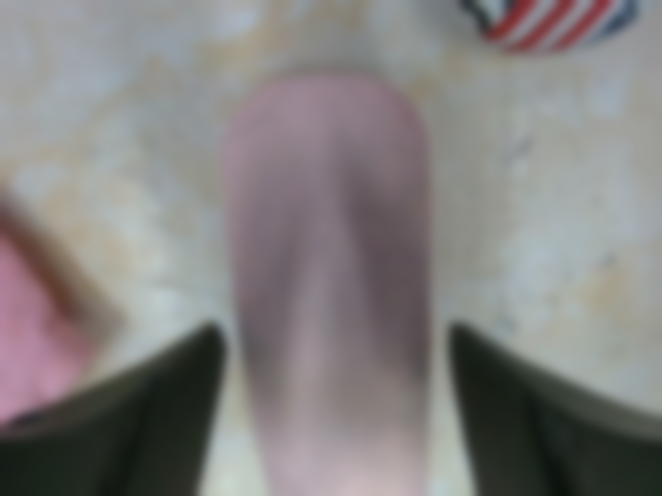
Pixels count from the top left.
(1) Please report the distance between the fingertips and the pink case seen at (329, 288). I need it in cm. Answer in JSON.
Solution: {"value_cm": 2.9}
